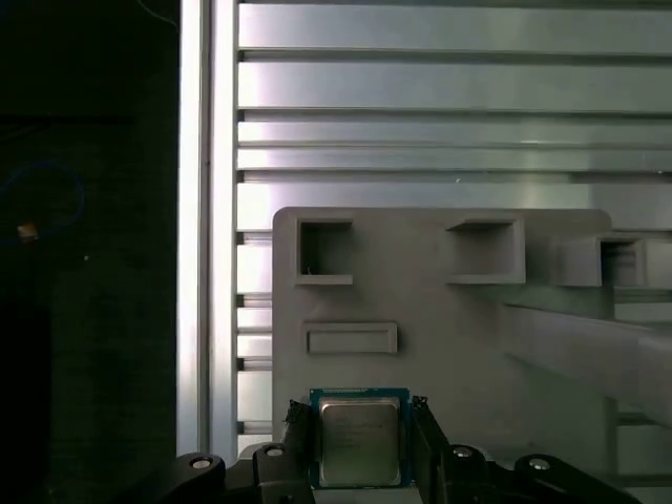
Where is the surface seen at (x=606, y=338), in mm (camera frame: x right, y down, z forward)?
(104, 31, 158)

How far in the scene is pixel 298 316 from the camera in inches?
10.16

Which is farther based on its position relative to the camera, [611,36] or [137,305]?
[137,305]

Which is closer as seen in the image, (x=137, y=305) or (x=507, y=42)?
(x=507, y=42)

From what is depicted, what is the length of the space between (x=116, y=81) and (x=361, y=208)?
1153 millimetres

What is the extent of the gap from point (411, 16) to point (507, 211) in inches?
5.72

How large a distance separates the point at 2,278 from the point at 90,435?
476mm

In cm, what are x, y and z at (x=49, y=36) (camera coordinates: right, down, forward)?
(-78.4, -60.5, 112.4)

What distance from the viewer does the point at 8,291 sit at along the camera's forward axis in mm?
1089

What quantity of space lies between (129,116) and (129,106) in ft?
0.086

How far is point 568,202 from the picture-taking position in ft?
0.896

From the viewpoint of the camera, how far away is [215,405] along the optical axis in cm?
26.2

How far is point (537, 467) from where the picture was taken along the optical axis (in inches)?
4.06

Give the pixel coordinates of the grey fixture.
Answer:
(452,285)

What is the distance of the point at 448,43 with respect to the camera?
0.903 feet

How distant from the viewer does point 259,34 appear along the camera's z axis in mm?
272

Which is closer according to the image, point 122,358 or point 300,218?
point 300,218

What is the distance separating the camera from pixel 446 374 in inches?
10.20
